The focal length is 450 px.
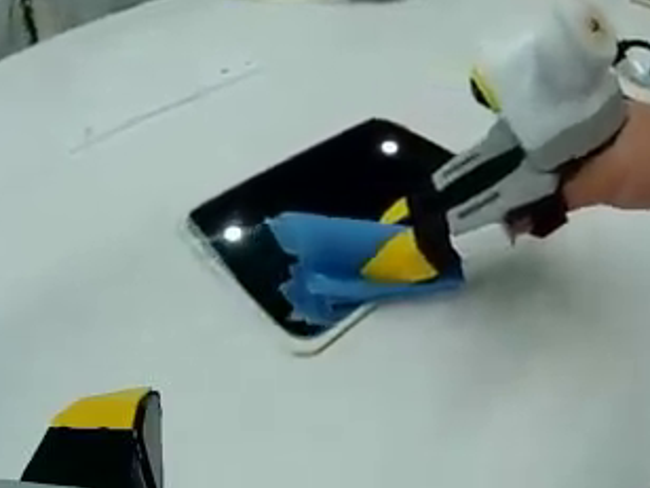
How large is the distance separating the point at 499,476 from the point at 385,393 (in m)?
0.08

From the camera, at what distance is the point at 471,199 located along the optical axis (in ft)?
0.81

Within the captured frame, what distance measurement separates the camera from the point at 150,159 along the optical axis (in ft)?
1.41

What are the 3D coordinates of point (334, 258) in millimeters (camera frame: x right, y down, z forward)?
(6, 9, 280)

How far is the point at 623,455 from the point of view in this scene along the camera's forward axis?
19.9 centimetres

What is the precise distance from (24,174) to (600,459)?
1.925ft

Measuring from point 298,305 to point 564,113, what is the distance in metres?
0.20

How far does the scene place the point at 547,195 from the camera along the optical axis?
0.22 meters

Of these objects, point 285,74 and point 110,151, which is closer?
point 110,151

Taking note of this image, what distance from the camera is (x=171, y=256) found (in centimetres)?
33.4

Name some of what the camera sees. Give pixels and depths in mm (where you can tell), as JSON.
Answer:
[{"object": "blue cleaning cloth", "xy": [336, 265], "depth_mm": 282}, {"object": "dark rectangular mirror", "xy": [336, 176]}]

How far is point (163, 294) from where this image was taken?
1.012 ft

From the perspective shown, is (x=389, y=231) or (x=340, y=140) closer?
(x=389, y=231)

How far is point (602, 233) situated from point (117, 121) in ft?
1.76

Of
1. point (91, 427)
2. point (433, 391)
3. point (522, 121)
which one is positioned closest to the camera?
point (91, 427)

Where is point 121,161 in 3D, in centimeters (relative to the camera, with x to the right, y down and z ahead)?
(-21.6, -8.0, 43.0)

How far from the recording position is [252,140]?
44.3 centimetres

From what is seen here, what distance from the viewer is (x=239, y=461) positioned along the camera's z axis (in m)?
0.23
